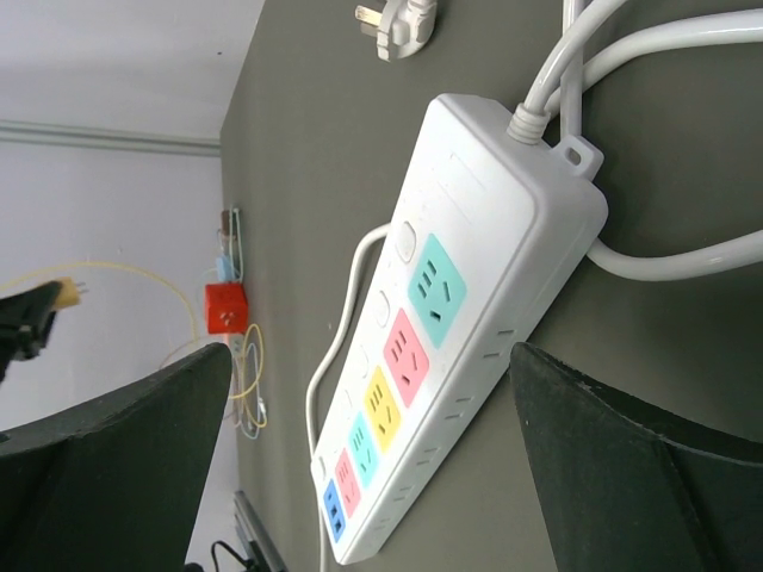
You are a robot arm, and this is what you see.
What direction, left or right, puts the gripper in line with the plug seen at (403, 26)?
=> Right.
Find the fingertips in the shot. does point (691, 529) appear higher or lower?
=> In the shot, point (691, 529) appears lower than the fingertips.
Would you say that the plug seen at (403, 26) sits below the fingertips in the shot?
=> No.
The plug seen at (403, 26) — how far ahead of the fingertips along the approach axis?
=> Roughly 17.1 centimetres ahead of the tips.
